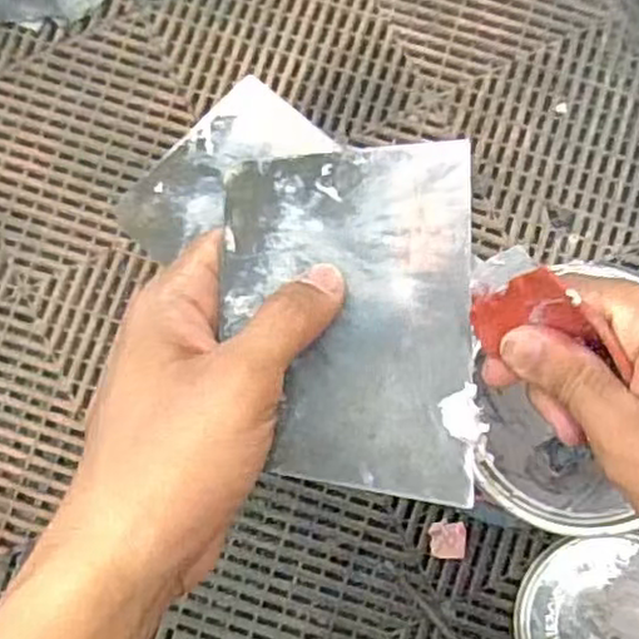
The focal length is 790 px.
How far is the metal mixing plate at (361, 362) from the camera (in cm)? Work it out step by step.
Endpoints: (347, 146), (347, 487)
Actual size ≈ 13.2 cm
Apparent size = 487 - 146 = 341 px
Depth = focal length * actual size / apparent size = 790 * 13.2 / 341 = 30.6 cm
